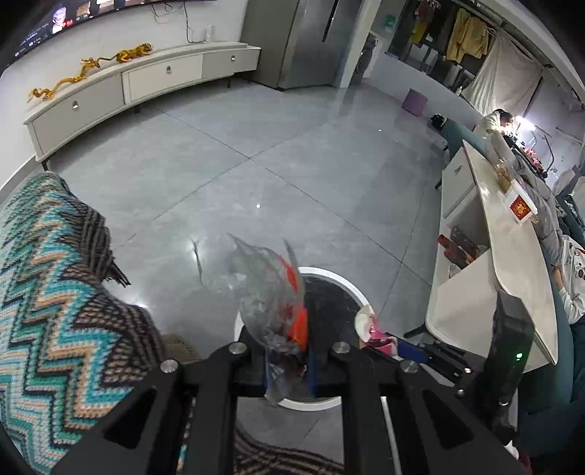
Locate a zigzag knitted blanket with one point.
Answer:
(55, 292)

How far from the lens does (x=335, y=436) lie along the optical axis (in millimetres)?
444

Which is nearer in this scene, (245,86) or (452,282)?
(452,282)

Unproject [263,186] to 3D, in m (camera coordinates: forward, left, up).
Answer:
(0.887, 0.105, 0.244)

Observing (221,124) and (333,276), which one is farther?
(221,124)

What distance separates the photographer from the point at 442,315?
0.516m

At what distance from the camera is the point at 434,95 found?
2326 mm

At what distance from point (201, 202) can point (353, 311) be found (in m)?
0.639

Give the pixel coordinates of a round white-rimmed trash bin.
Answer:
(340,278)

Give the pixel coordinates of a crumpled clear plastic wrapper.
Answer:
(267, 292)

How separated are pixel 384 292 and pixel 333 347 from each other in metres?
0.749

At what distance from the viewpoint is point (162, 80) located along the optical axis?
95.8 centimetres

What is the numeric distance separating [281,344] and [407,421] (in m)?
0.056

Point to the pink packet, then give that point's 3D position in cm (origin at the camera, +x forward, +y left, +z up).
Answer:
(369, 325), at (19.3, -7.6, -7.5)

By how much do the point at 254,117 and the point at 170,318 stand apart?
1.224m

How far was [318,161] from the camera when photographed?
42.49 inches

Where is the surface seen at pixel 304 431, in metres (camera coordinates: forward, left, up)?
(0.440, -0.039, -0.486)

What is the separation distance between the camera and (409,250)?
0.889m

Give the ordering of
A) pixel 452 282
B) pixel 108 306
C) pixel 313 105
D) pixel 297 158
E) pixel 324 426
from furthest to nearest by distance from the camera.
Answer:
pixel 313 105 > pixel 297 158 > pixel 452 282 > pixel 324 426 > pixel 108 306

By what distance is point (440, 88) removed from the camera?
2196mm

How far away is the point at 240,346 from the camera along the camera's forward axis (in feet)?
0.254

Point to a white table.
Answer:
(512, 256)
